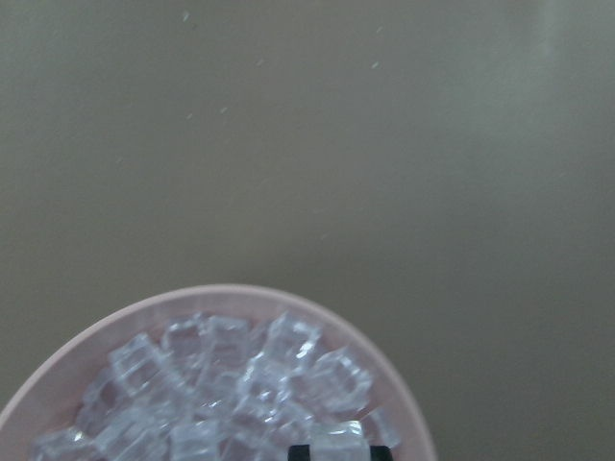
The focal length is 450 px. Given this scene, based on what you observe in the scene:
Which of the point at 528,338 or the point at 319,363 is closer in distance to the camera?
the point at 319,363

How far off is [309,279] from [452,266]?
10.6 cm

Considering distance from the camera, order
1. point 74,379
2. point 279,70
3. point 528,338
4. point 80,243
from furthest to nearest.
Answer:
point 279,70 → point 528,338 → point 80,243 → point 74,379

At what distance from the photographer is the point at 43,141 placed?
0.31 meters

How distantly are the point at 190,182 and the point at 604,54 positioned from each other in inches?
15.05

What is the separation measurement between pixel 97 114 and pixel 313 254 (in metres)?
0.18

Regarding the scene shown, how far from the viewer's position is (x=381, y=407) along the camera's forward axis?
0.23 m

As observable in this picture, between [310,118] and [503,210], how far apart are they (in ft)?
0.54

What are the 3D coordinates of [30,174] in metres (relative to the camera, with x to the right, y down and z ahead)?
(-0.187, -0.040, 0.301)

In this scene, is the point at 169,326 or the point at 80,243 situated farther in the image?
the point at 80,243

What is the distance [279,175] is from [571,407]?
0.27 m

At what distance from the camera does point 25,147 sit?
1.001 ft

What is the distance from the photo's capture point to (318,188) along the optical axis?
1.076 ft

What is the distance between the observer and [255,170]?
325 millimetres

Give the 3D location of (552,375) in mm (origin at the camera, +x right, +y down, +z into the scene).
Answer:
(174, 101, 317)

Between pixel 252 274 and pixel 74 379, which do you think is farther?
pixel 252 274

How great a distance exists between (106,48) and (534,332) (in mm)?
378

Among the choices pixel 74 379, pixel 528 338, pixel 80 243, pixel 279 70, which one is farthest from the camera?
pixel 279 70

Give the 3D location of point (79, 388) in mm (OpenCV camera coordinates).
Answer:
(-111, 76, 217)

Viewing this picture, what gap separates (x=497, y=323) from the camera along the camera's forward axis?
0.32 metres

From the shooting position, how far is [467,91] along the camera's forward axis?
1.210ft

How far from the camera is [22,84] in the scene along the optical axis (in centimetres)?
31.6

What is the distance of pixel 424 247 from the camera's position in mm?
328
